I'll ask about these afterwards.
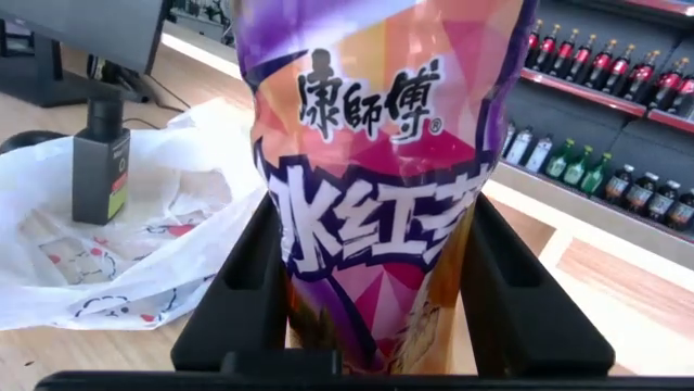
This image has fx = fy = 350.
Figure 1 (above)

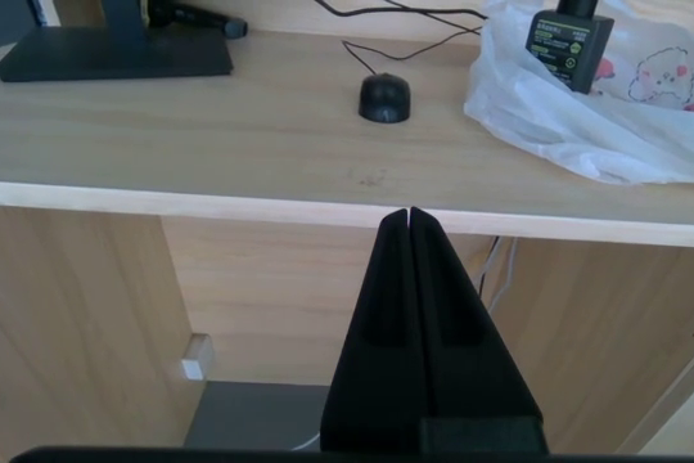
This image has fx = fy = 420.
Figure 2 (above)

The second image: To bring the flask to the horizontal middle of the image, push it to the left.
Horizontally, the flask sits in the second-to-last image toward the left.
